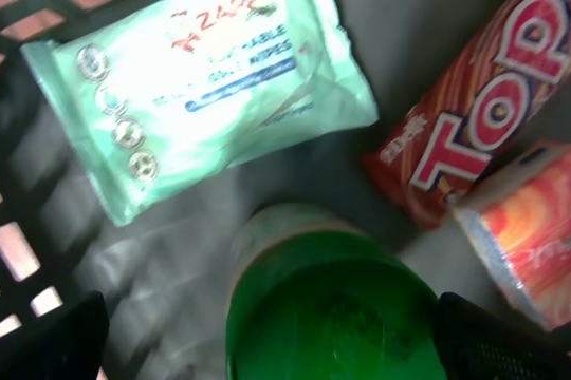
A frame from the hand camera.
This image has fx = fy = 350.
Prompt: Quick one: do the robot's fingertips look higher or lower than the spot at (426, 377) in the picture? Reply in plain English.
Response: The robot's fingertips are higher in the picture.

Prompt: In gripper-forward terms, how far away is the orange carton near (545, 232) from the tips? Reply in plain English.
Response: That'd be 0.052 meters.

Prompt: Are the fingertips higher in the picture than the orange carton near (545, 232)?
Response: No.

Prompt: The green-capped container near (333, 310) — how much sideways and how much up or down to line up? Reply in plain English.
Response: Shift it 0.017 meters right and 0.008 meters up.

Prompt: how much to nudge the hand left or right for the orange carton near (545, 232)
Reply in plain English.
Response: Just about 0.120 meters right.

